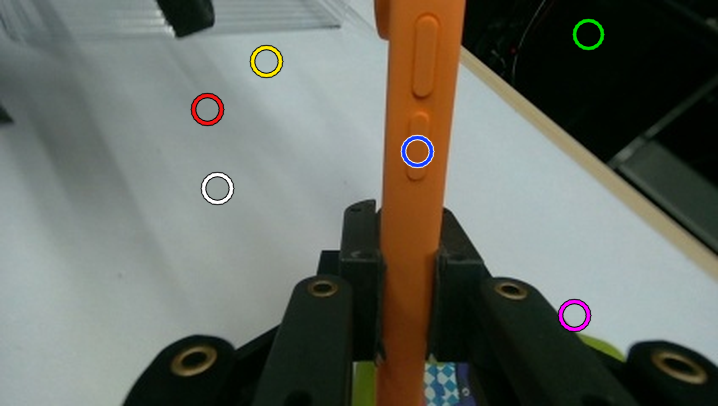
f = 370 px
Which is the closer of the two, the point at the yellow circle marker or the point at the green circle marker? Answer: point at the yellow circle marker
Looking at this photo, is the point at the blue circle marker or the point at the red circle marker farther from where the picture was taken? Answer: point at the red circle marker
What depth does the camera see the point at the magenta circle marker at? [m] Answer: 0.225
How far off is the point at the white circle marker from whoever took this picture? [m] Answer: 0.190
